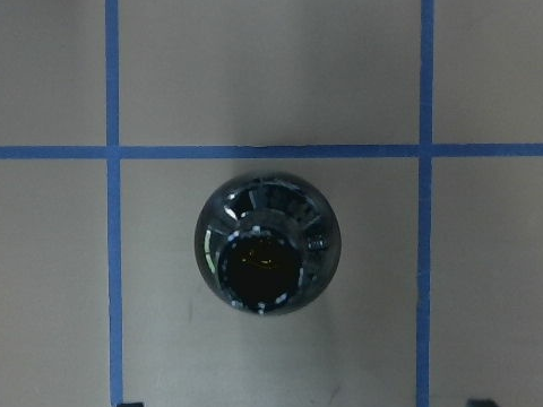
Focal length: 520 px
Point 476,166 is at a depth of 15.9 inches.
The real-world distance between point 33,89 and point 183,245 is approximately 6.6 inches.
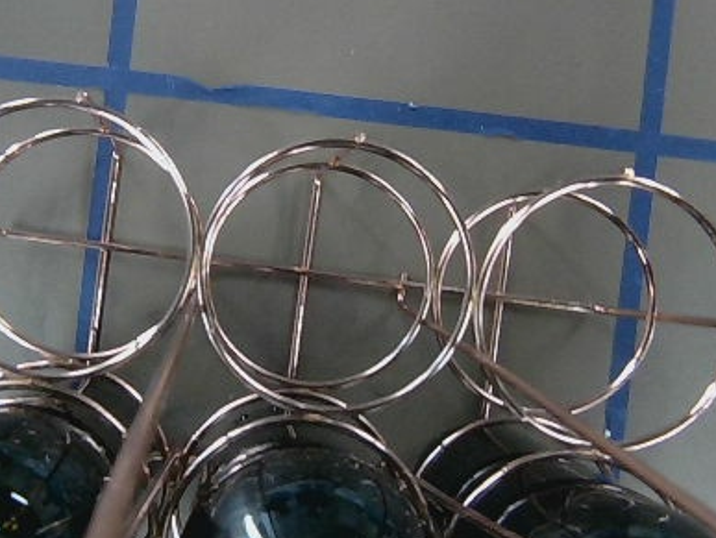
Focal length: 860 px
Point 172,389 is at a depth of 14.5 inches.
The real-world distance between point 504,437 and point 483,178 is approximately 4.5 inches.
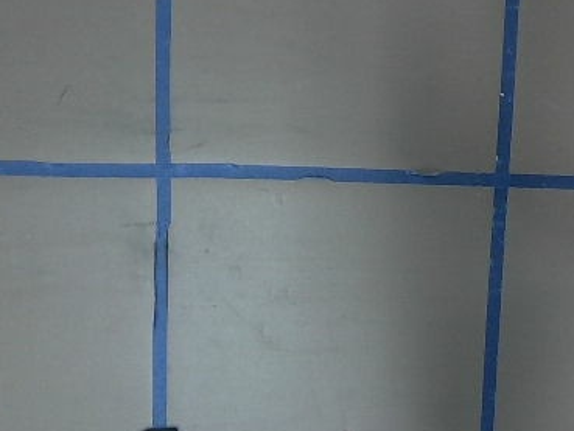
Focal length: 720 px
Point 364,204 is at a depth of 20.2 inches.
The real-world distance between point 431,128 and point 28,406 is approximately 14.0 inches.
